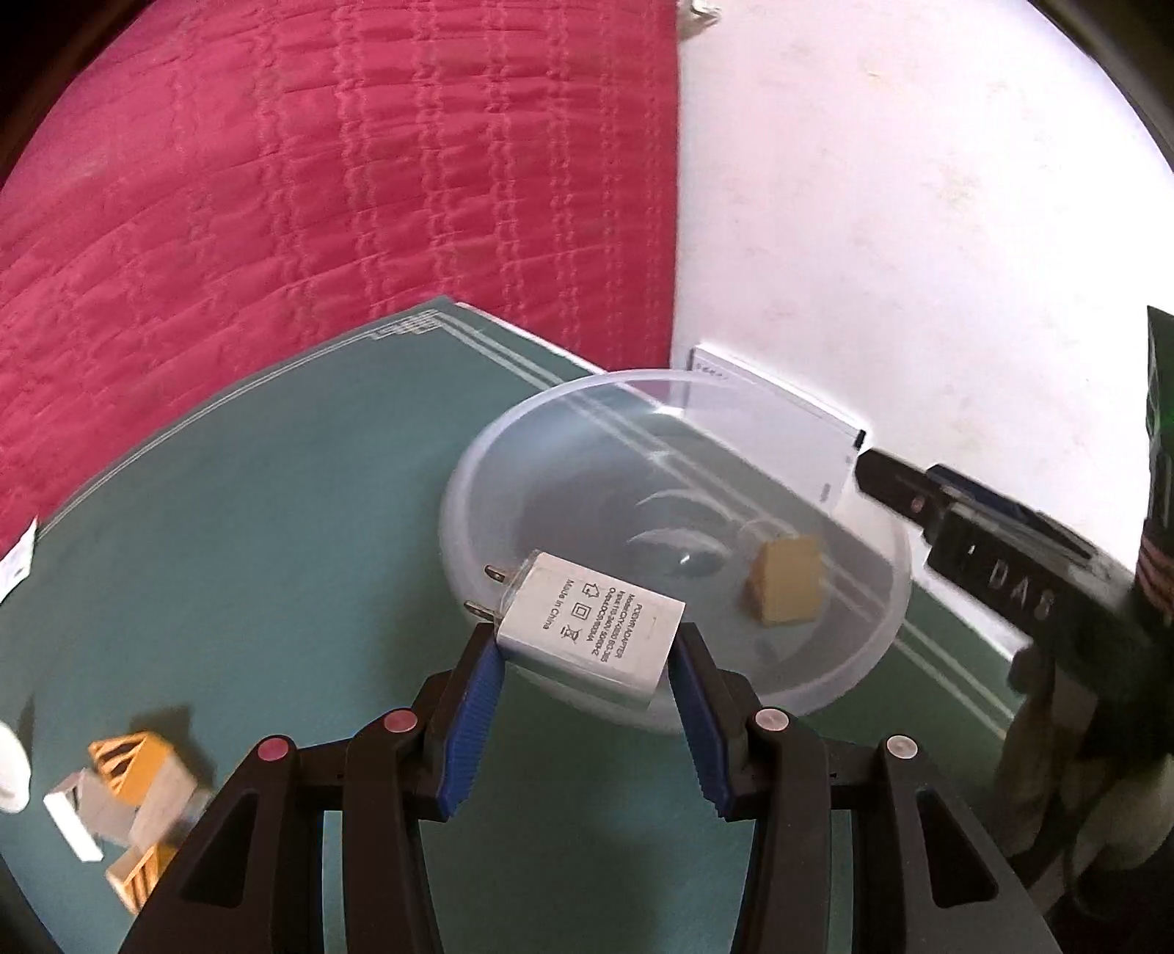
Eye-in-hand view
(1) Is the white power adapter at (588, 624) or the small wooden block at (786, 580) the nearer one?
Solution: white power adapter
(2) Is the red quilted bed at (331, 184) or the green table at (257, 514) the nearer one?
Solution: green table
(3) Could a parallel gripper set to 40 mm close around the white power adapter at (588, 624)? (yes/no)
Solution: yes
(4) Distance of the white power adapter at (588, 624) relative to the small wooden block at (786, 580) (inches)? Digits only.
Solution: 4.5
